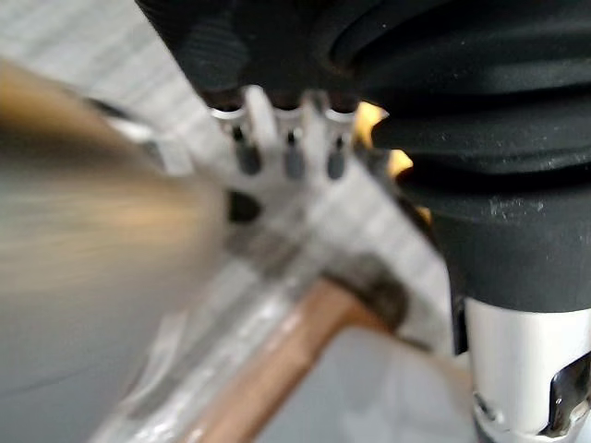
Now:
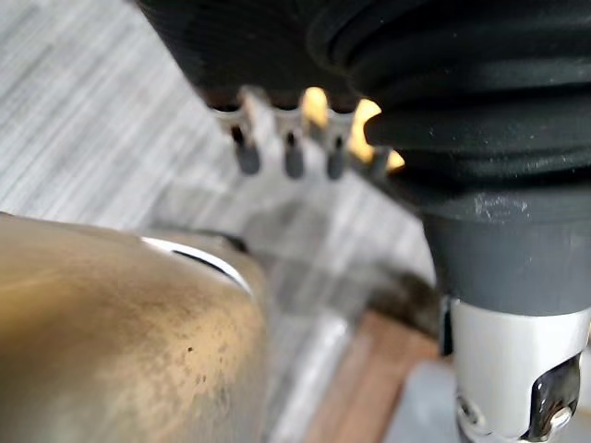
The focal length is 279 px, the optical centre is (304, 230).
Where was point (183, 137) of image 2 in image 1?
hidden
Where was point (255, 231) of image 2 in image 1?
[227, 168]
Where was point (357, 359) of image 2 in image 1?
[297, 322]
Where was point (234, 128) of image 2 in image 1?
on the gripper
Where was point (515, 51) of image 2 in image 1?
on the gripper
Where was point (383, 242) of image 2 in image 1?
[355, 217]
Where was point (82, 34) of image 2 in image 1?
out of view
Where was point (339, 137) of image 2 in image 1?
on the gripper
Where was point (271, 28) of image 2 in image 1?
on the gripper
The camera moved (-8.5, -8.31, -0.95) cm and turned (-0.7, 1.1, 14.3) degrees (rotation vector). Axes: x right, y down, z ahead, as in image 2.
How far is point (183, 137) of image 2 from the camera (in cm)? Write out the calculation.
Match in image 1: hidden, so can't triangulate
Depth by eye ≈ 49.5 cm
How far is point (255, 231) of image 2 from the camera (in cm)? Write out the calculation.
Match in image 1: (227, 168)
Lens distortion: small
Without the rotation = (227, 168) rotated by (0.7, -1.1, -14.3) degrees = (208, 186)
Shift in x = 208 − 255 = -47 px
Pixels from centre = 208 − 304 = -96 px
Depth = (focal length × move right − pixels from centre × move ahead) ÷ shift = (279 × (-8.5) − (-96) × (-0.95)) ÷ (-47) = (-2371.5 − 91.2) ÷ (-47) = -2462.7 ÷ (-47) = 52.4 cm
